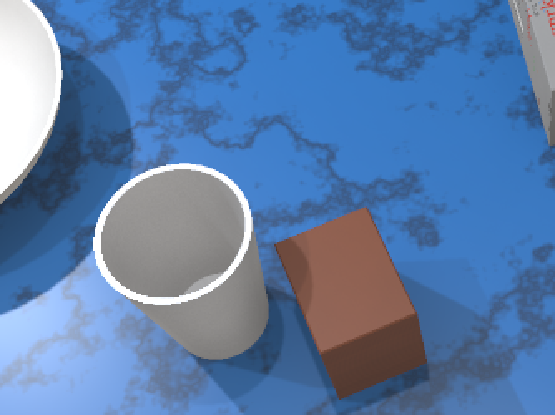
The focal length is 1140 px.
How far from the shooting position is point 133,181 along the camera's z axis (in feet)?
1.775

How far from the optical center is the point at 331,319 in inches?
20.39

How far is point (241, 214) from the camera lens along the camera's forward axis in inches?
21.10

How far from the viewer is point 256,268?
0.540m

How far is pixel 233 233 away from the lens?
568mm
